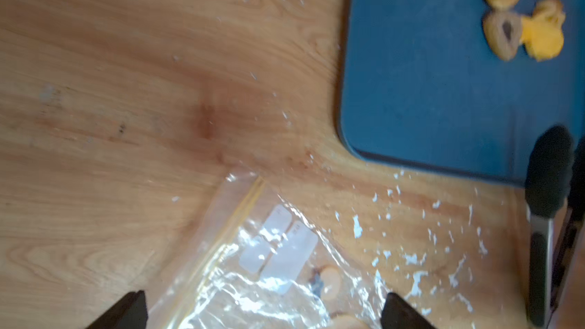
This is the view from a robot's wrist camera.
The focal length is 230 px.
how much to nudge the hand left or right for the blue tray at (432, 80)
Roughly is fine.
17 centimetres right.
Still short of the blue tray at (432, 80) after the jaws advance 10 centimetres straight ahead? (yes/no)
Yes.
